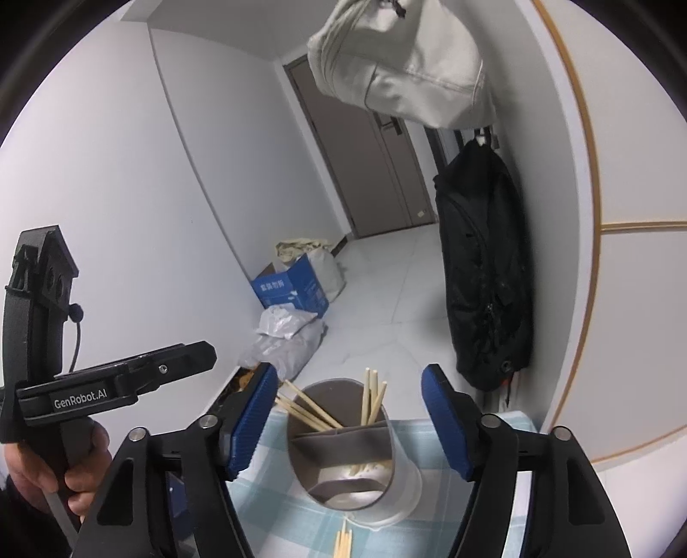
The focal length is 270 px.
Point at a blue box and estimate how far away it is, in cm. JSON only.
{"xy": [296, 285], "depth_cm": 140.2}
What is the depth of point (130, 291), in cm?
81.8
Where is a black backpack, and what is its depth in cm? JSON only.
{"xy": [483, 225], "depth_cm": 31.3}
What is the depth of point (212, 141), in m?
1.24
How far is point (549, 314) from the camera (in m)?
0.28
